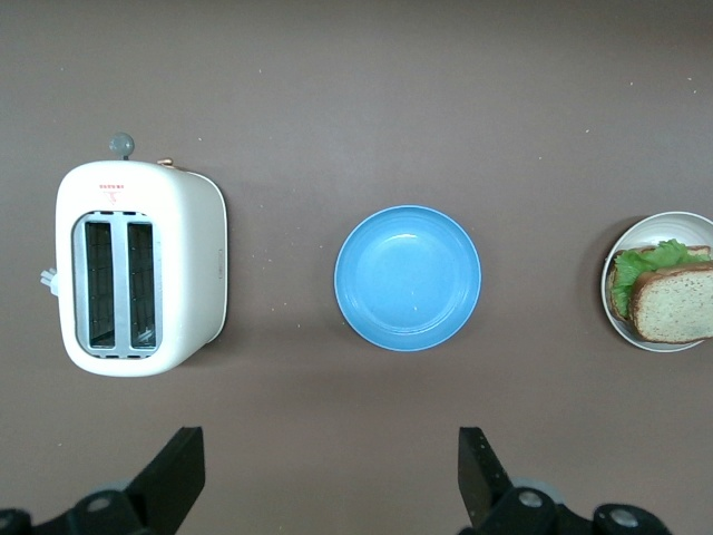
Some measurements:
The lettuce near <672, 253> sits 573 mm from the camera.
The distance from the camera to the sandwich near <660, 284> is 552 mm.
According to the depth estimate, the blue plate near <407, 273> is 599 mm from the camera.
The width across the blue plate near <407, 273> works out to 198 mm.
